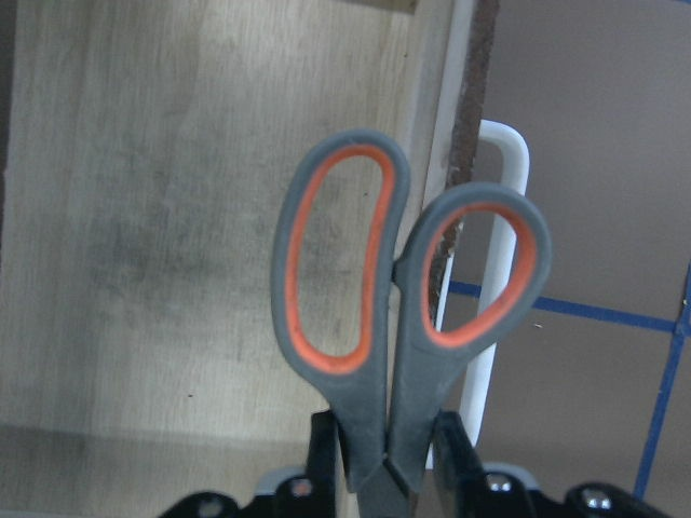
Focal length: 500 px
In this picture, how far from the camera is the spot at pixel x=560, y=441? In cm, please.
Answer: 39.7 cm.
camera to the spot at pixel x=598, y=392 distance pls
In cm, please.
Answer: 39.2 cm.
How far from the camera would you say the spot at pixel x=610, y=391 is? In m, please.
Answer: 0.393 m.
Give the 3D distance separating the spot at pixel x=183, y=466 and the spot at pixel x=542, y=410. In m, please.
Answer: 0.273 m.
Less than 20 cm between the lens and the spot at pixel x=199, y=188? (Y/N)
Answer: N.
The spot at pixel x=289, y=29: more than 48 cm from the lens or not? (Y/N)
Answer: N.
